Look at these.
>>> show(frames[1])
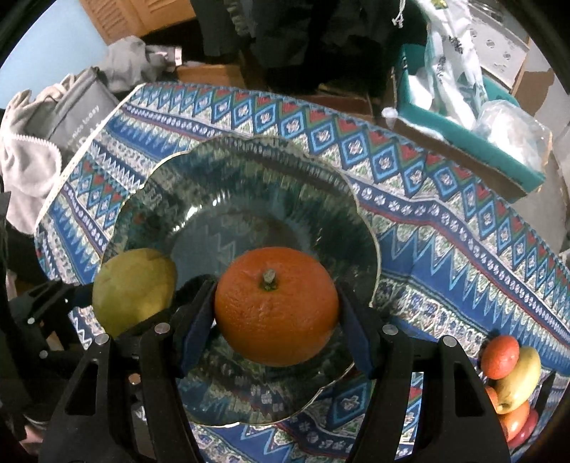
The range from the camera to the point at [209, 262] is 206 millimetres.
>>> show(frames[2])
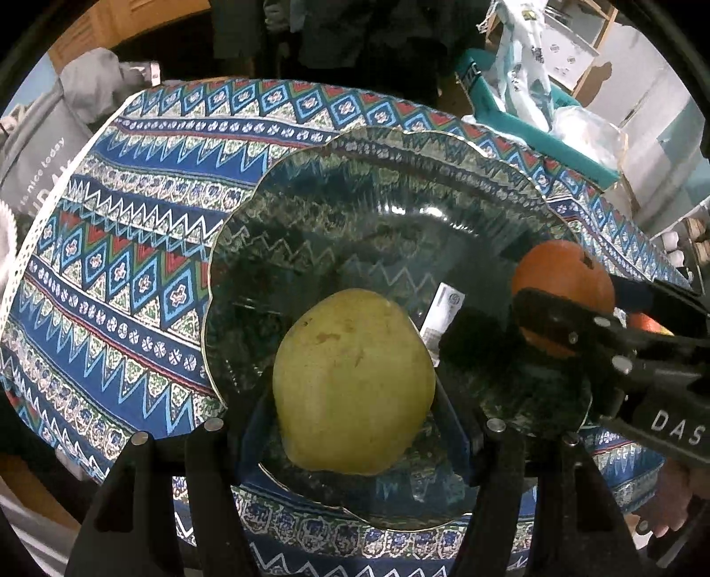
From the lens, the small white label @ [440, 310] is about 178 millimetres away.
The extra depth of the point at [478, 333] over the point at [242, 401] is 94 millimetres.
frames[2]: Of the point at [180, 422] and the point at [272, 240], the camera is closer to the point at [180, 422].
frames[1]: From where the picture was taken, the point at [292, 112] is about 226 millimetres away.
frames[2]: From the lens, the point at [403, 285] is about 185 millimetres away.
